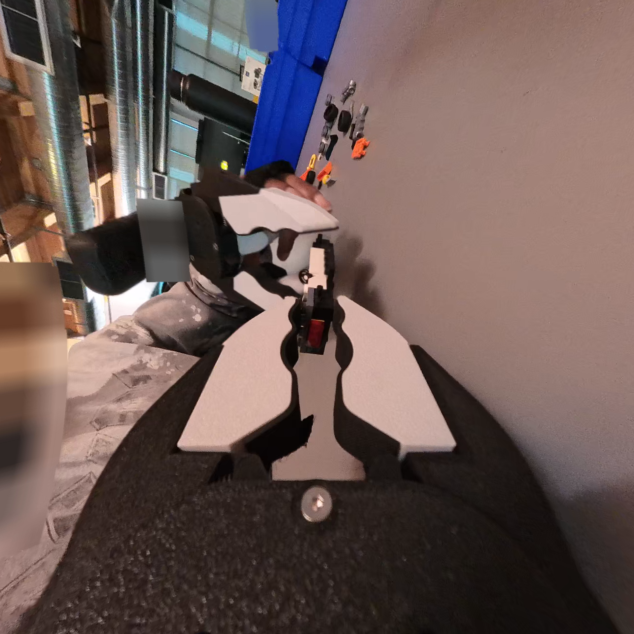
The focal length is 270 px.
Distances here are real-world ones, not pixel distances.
> How far is the spot at column 459, row 114 to the spot at column 374, row 320?
5.3 inches
> I want to know how far the spot at column 581, row 8 is from the spot at column 165, row 460.
8.0 inches
> Which is closer: the spot at column 581, row 8, the spot at column 264, row 248?
the spot at column 581, row 8
> When you look at this picture and think about how far things are from the camera, which would you say is nearer, the spot at column 99, row 421 or the spot at column 459, row 114?
the spot at column 459, row 114
> Which object, the spot at column 374, row 320 or the spot at column 165, row 460, has more distance to the camera?
the spot at column 374, row 320
> Please tell me the depth of the spot at column 39, row 156 as seen from the camera.
131.3 inches
